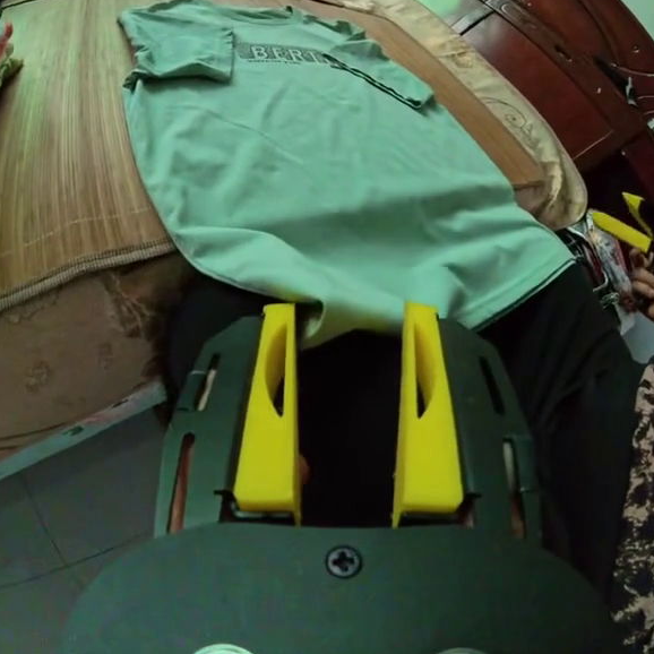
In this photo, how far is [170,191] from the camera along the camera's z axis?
0.768ft

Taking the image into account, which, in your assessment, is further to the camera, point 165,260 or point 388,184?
point 388,184

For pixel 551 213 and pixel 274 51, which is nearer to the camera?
pixel 274 51

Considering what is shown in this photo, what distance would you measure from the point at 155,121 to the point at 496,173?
550mm

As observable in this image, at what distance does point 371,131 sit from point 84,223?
0.37 metres

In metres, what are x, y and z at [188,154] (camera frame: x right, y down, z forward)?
(-0.132, -0.160, 0.258)

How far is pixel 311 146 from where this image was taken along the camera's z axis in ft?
1.09

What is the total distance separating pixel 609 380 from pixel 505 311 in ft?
0.55

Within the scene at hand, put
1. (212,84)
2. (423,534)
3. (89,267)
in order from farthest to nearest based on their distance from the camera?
(212,84) → (89,267) → (423,534)

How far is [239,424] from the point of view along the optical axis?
7.7 cm

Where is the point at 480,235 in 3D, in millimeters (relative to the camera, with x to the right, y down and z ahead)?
(220, -130, 414)

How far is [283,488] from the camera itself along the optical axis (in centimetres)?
6.4

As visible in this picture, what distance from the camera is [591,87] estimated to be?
57.4 cm

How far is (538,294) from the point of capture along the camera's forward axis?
16.15 inches

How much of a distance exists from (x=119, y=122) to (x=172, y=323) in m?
0.22

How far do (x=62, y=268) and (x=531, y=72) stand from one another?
1217mm

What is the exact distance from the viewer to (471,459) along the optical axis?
0.223 feet

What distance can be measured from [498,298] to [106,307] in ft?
1.45

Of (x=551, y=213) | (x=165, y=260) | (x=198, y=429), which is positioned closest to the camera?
(x=198, y=429)

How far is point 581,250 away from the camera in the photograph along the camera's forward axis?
26.82 inches

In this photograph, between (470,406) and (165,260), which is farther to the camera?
(165,260)

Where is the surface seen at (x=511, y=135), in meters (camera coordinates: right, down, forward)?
(0.480, -0.498, 0.652)

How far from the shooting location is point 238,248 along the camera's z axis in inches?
8.32
